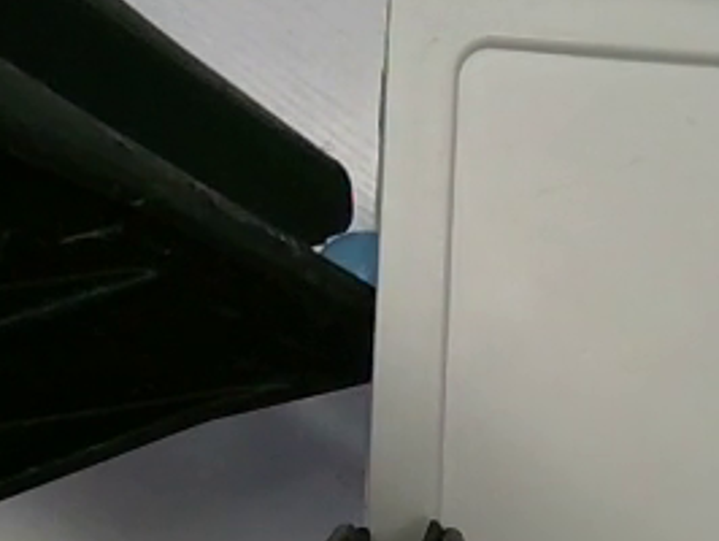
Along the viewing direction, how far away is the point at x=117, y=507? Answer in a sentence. Looking through the camera, the point at x=117, y=507 is about 11.7 inches away.
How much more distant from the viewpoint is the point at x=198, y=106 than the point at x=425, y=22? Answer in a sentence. The front-to-back separation from the point at x=425, y=22 back to the point at x=198, y=106 is 1.1 inches.
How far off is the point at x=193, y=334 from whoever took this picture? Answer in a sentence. As far as I can tell, the point at x=193, y=334 is 5.7 inches from the camera.
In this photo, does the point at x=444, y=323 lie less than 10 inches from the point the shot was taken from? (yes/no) Yes
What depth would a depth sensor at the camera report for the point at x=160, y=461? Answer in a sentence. Measured from the camera, the point at x=160, y=461 is 11.8 inches away.
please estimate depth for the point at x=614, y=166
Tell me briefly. The point at x=614, y=166 sits 5.9 inches from the camera.
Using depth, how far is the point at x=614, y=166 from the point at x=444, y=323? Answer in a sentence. The distance separating the point at x=614, y=166 and the point at x=444, y=323 is roughly 1.3 inches.
